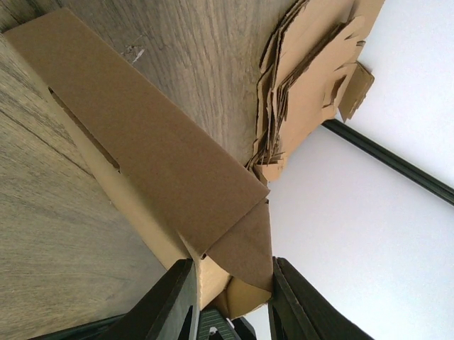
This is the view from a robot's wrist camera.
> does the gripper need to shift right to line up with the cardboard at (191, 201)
Nope.
